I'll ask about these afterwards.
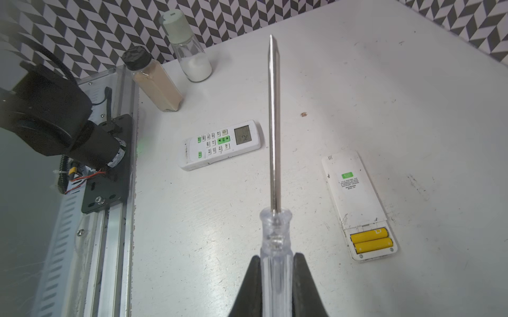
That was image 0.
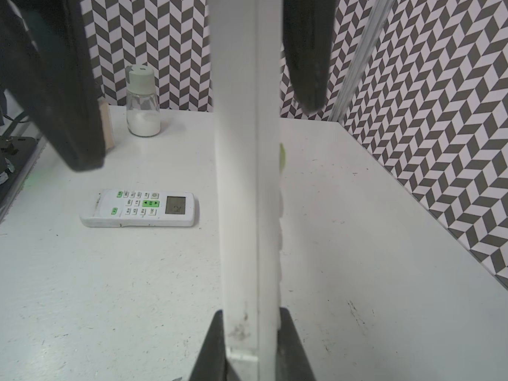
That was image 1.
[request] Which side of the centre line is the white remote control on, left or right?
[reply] Left.
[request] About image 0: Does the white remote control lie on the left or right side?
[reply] Right.
